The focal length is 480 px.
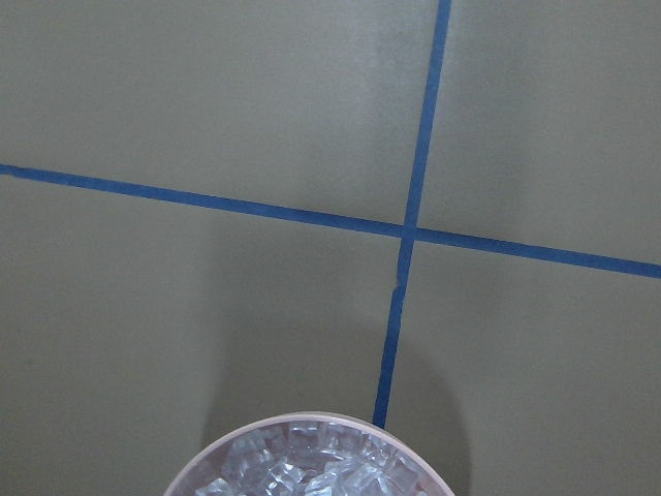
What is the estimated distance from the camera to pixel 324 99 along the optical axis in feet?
1.28

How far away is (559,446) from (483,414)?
0.06m

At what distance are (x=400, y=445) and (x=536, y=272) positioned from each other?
17.9 cm

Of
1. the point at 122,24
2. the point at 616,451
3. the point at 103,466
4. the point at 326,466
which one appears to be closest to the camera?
the point at 326,466

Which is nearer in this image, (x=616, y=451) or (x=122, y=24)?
(x=616, y=451)

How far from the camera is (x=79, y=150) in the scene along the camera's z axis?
40.6 centimetres

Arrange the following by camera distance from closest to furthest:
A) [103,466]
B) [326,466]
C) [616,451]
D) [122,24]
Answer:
1. [326,466]
2. [616,451]
3. [103,466]
4. [122,24]

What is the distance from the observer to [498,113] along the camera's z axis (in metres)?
0.38

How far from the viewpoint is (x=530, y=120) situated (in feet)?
1.24

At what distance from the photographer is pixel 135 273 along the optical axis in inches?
15.44

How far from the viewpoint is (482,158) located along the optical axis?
1.237 ft

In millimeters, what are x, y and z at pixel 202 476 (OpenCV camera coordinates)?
(-85, 151, 314)

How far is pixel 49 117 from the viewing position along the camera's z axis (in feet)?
1.35

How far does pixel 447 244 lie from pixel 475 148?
8.0 centimetres

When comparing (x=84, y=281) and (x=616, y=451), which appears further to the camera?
(x=84, y=281)

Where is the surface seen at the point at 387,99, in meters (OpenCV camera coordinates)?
(0.045, -0.119, 0.387)

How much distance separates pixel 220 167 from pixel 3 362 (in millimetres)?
242

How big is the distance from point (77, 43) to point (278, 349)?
31.6 centimetres

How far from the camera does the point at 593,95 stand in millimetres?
374

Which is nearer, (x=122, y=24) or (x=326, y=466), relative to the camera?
(x=326, y=466)

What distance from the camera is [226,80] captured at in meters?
0.40

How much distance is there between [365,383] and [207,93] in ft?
0.89

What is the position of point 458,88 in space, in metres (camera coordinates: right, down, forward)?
(0.101, -0.127, 0.383)
